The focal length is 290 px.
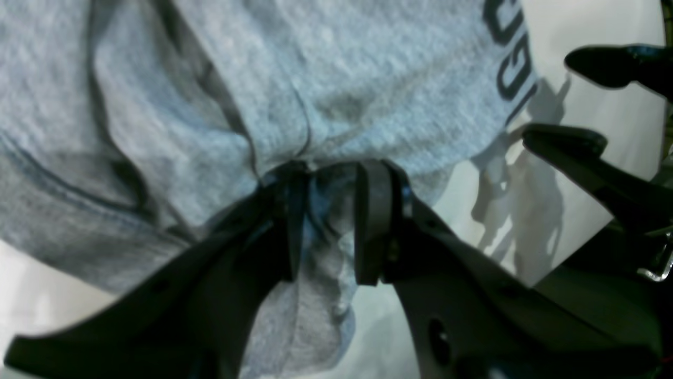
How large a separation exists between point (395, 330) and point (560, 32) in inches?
10.85

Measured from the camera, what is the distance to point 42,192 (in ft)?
0.271

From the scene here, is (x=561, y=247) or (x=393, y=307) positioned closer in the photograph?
(x=393, y=307)

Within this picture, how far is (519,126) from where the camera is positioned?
0.746 ft

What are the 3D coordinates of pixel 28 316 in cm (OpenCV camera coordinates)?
(-11.3, 4.5, 10.0)

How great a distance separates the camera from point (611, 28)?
28.2 cm

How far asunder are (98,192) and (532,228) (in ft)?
1.091

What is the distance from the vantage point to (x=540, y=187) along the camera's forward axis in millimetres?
276

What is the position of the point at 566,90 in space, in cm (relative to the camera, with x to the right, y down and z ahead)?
(20.8, -9.4, 26.2)

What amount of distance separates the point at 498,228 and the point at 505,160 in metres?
0.057

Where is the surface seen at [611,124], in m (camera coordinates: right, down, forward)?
(0.322, -0.082, 0.337)

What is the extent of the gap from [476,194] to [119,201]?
8.27 inches

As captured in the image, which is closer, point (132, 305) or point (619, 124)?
point (132, 305)

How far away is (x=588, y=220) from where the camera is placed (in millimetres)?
365

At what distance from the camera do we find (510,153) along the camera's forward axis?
0.224 metres

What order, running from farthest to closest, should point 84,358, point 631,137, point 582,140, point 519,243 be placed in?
point 631,137
point 519,243
point 582,140
point 84,358

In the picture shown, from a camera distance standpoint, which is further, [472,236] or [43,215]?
[472,236]

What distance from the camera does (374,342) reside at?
0.652 ft

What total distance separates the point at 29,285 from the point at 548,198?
375 millimetres

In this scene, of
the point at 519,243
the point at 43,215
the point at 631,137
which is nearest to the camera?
the point at 43,215

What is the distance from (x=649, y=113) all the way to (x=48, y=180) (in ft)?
2.075

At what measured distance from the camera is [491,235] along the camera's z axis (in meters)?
0.237

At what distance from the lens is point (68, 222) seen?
8.7cm
